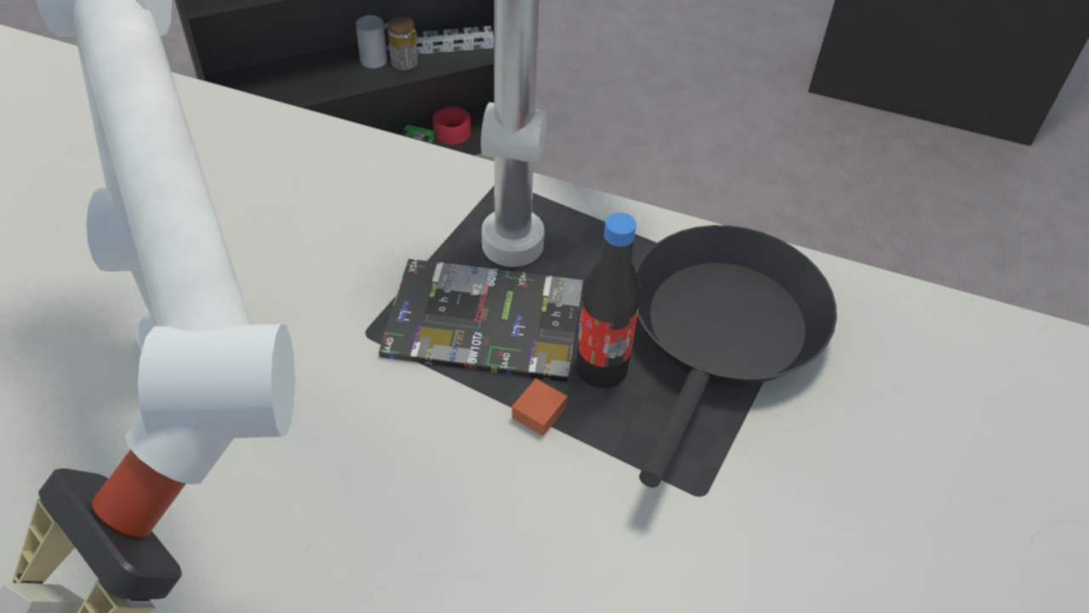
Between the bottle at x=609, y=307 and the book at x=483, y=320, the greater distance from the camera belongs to the book.
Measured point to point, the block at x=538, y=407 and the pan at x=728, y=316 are 27.5 cm apart.
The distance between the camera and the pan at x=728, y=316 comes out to 115.7 cm.
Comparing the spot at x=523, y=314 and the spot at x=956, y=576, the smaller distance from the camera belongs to the spot at x=956, y=576.
